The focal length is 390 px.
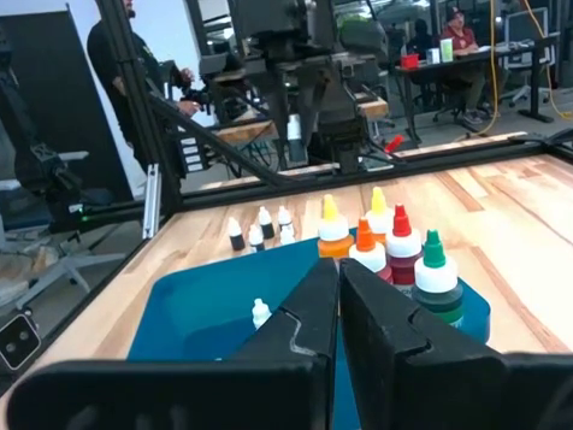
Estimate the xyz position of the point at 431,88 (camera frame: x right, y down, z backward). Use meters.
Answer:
(1.562, -1.360, -4.125)

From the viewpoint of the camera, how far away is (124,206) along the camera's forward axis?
87.8cm

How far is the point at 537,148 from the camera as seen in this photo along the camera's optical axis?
70.6 centimetres

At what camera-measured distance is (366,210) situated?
0.623 meters

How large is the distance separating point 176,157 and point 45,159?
266mm

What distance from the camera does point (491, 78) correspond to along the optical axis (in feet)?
12.084

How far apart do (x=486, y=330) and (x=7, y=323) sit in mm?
446

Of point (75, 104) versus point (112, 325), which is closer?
point (112, 325)

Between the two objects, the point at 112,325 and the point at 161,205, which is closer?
the point at 112,325

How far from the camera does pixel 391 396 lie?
65 mm

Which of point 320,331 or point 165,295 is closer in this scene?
point 320,331

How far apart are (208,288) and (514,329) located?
0.285 metres

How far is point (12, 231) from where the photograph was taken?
2396mm

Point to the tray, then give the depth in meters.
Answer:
(194, 305), 0.409 meters

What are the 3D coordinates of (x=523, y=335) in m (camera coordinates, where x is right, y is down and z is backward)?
(0.194, 0.099, -0.309)

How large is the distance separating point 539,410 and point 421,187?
0.672 metres

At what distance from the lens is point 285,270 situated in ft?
1.342

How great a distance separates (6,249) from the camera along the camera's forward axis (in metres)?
2.330
